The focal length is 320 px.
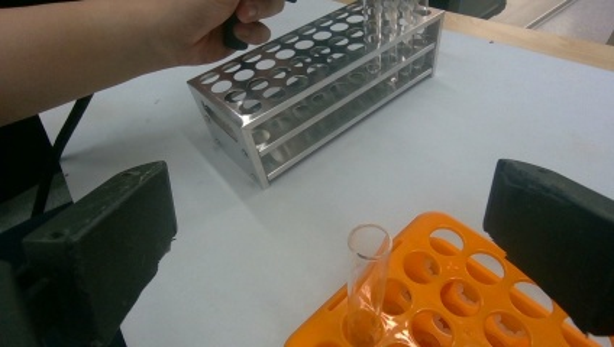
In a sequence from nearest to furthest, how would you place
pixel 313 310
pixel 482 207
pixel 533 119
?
pixel 313 310, pixel 482 207, pixel 533 119

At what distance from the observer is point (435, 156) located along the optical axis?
11.01 inches

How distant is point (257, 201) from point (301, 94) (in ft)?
0.324

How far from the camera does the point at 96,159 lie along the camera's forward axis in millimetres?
349

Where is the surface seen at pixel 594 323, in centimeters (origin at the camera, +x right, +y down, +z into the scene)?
(5.7, 2.9, 6.2)

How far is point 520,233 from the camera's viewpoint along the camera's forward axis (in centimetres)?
7.6

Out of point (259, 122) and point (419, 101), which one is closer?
point (259, 122)

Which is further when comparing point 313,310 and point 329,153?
point 329,153

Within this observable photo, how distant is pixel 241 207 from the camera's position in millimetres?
273

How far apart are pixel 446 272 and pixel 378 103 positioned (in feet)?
0.685

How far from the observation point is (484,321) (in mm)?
143

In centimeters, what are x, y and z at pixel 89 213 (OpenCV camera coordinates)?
(-4.2, 0.8, 6.1)

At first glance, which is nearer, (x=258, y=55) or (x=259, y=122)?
(x=259, y=122)

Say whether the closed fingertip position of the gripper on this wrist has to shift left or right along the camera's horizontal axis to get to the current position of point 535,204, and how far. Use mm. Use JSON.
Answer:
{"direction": "right", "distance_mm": 43}

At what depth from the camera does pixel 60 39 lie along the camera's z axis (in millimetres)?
248

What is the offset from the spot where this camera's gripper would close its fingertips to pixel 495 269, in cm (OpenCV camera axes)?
(9.5, 4.4, 5.9)

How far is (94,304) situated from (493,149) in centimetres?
30.3

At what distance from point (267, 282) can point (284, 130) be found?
12.2 centimetres

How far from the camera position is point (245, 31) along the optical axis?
27.6 centimetres

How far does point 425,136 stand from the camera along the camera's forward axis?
0.299m

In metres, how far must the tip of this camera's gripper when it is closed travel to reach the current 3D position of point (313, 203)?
0.153

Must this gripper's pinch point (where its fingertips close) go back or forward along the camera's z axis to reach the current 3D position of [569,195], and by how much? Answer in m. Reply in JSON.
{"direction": "back", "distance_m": 0.048}

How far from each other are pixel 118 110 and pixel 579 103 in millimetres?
526

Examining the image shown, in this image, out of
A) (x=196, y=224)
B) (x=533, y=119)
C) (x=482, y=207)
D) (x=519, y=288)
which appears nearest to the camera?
(x=519, y=288)

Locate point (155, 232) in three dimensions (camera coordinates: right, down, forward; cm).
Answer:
(-3.7, 1.4, 7.7)

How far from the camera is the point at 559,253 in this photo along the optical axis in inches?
2.64

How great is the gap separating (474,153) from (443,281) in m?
0.160
